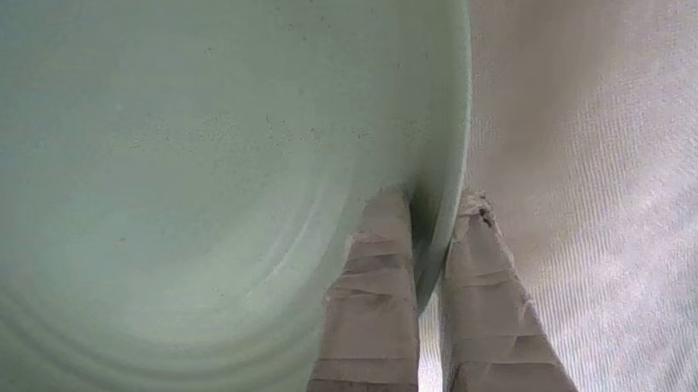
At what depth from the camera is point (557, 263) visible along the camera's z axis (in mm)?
555

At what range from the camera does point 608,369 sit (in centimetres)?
55.0

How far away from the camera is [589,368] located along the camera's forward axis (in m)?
0.557

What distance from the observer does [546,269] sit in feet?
1.844

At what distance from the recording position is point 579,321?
55.8cm

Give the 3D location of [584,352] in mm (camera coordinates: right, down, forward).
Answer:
(251, 167, 559)

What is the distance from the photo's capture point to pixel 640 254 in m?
0.526

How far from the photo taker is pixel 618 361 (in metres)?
0.545

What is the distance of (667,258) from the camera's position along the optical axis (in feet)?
1.696

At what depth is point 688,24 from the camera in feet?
0.859

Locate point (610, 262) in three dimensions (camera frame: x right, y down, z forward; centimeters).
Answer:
(26.6, 6.8, 53.9)
